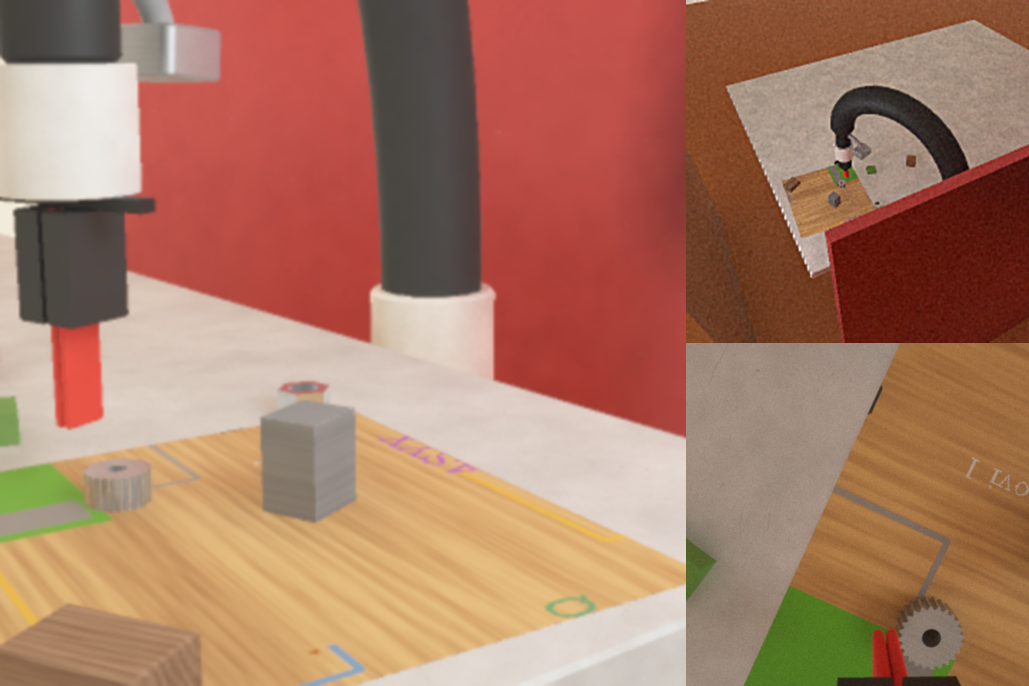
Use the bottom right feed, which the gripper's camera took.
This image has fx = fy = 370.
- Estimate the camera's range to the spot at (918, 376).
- 169 mm.
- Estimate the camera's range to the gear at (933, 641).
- 170 mm.
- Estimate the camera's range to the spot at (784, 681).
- 183 mm.
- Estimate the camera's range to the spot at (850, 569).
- 177 mm.
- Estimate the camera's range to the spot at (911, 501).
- 174 mm.
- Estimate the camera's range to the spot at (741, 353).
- 169 mm.
